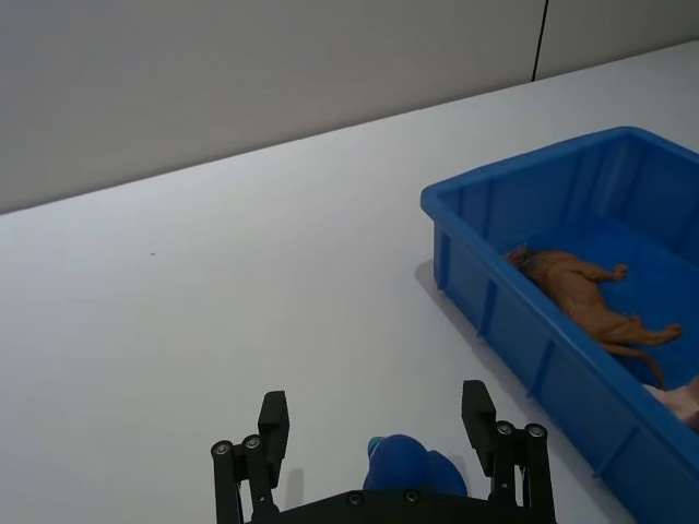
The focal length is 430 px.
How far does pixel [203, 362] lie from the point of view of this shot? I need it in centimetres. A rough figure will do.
26 centimetres
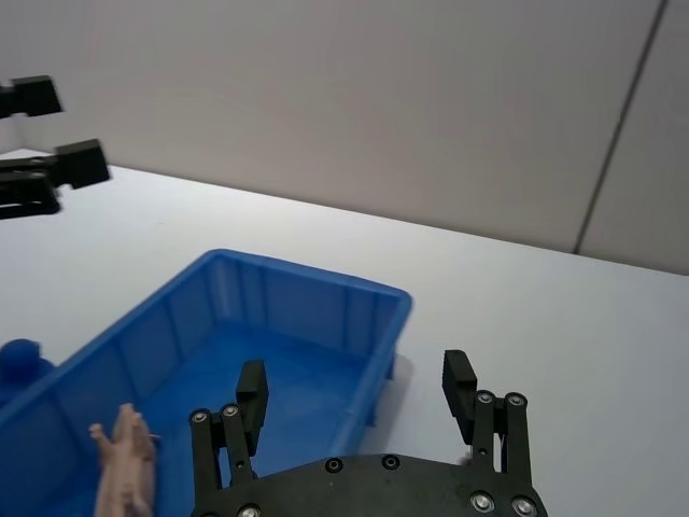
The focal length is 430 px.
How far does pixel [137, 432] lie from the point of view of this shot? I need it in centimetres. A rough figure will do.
25 centimetres
